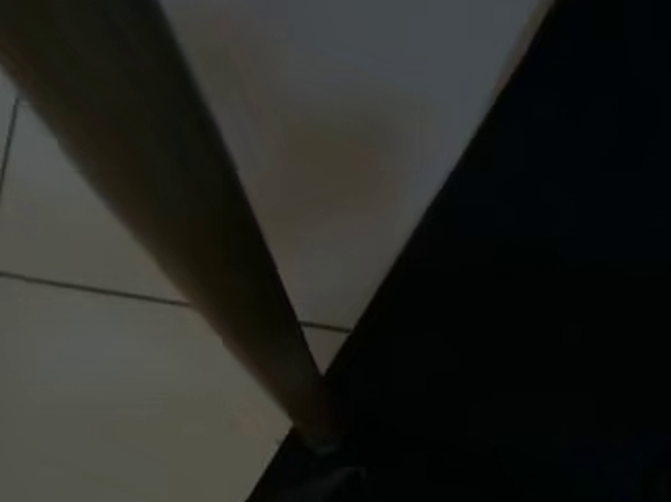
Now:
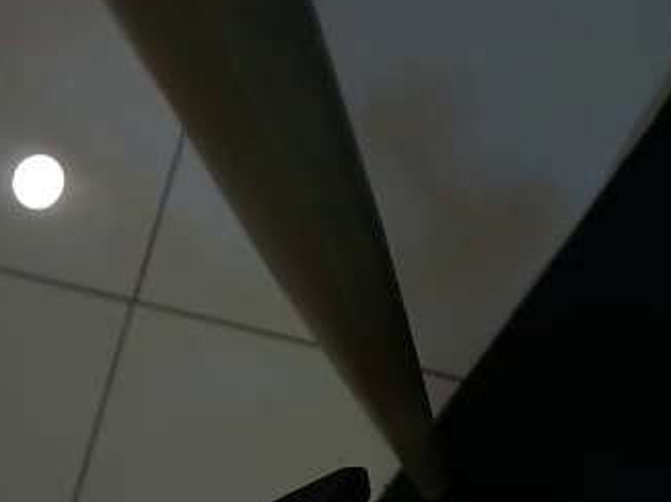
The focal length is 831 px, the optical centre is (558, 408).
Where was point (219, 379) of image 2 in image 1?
[87, 350]
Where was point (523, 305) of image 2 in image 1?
[406, 250]
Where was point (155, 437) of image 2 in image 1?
[21, 416]
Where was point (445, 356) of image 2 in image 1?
[327, 308]
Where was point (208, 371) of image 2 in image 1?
[74, 342]
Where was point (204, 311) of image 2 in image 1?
[64, 278]
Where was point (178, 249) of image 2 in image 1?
[27, 214]
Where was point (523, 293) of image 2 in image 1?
[405, 237]
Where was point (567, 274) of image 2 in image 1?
[448, 215]
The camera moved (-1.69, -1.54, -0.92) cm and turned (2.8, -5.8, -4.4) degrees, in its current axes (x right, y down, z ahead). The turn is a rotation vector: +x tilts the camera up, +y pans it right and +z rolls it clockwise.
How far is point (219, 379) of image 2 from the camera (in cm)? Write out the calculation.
Match in image 1: (87, 350)
Lens distortion: too large to triangulate
Depth by eye ≈ 69.5 cm
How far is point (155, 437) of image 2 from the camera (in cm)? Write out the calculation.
Match in image 1: (21, 416)
Lens distortion: too large to triangulate
Depth by eye ≈ 69.3 cm
